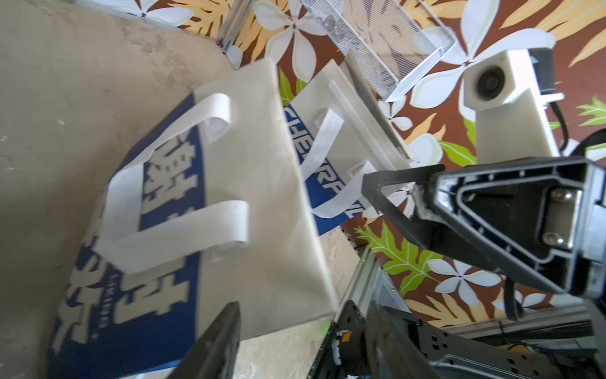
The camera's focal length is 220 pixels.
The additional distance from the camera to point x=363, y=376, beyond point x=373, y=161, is 9 cm.
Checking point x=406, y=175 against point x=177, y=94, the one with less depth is point x=406, y=175.
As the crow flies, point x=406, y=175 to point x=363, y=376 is 39 cm.
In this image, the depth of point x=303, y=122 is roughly 34 cm.
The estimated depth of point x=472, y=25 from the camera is 42 cm.
